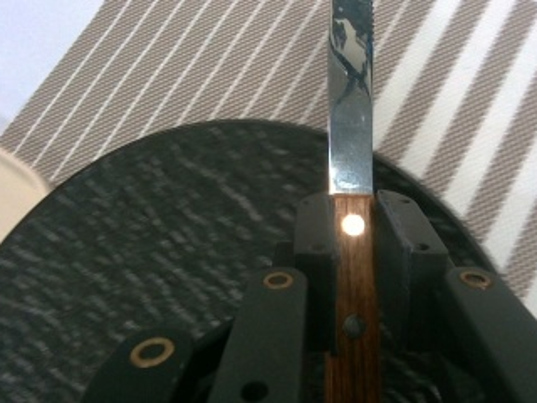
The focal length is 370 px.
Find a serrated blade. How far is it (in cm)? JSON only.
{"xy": [358, 146], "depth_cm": 10.0}
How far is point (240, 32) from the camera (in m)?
0.183
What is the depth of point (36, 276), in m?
0.139
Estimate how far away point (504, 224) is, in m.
0.152
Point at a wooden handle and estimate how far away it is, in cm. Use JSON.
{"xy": [353, 365], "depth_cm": 8.7}
